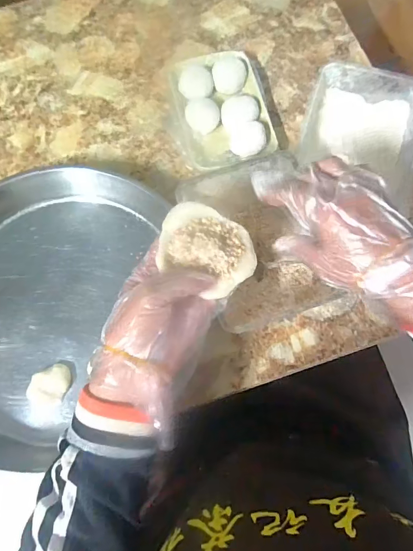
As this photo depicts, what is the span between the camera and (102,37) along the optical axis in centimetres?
58.3

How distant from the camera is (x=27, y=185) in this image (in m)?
0.481

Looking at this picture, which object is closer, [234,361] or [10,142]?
[234,361]

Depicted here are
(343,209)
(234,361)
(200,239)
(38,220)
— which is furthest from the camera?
(38,220)

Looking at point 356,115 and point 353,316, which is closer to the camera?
point 353,316

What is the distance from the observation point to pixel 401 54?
1.203 meters

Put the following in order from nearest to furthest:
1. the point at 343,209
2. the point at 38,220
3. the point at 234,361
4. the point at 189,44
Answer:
the point at 343,209 → the point at 234,361 → the point at 38,220 → the point at 189,44

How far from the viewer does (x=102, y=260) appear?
484mm

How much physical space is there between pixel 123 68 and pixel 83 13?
0.137 meters

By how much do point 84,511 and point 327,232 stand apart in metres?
0.267

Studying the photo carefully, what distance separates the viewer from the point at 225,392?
43.6 centimetres

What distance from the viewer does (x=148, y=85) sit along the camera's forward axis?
55.3 cm

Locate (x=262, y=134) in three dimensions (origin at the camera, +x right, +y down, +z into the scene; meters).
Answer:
(0.076, -0.193, 0.498)

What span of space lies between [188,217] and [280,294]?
6.45 inches

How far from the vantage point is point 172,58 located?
55.2 centimetres

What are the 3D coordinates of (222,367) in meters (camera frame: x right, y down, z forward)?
(0.020, 0.109, 0.445)

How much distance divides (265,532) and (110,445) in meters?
0.121

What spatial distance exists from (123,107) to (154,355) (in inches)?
16.68

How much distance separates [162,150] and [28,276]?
251 mm

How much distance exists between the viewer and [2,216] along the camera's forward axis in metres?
0.487

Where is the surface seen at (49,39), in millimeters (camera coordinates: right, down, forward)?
(-254, -381, 586)

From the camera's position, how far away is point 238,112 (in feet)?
1.654

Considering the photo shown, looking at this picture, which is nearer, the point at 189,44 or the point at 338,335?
the point at 338,335
